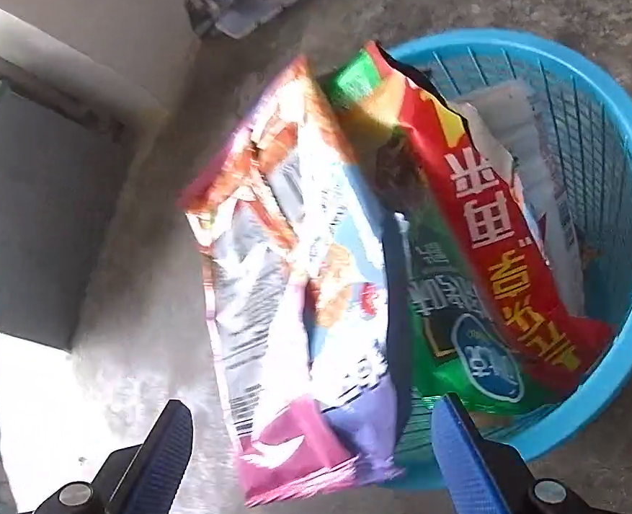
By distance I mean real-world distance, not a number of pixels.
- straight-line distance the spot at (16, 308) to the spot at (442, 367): 105cm.
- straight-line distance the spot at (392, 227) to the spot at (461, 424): 8cm.
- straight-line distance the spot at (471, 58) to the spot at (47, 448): 121cm.
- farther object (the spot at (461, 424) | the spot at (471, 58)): The spot at (471, 58).
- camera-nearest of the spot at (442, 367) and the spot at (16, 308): The spot at (442, 367).
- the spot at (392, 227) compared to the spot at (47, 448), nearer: The spot at (392, 227).
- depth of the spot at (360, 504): 38cm.
